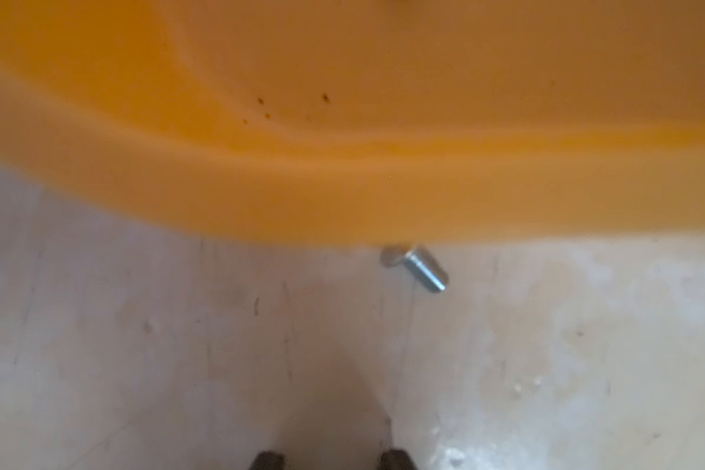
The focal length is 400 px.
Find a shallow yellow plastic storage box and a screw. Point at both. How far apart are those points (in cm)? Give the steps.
Shallow yellow plastic storage box: pixel (626, 66), depth ~ 8.7 cm
Screw: pixel (410, 256), depth ~ 9.3 cm
Gap across the image ~ 6.0 cm
Depth gap = 9.3 - 8.7 = 0.6 cm
Distance = sqrt(gap across the image**2 + depth gap**2) = sqrt(6.0**2 + 0.6**2) = 6.0 cm
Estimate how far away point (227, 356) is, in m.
0.096
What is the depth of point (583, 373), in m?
0.097
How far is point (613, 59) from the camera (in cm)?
8.7
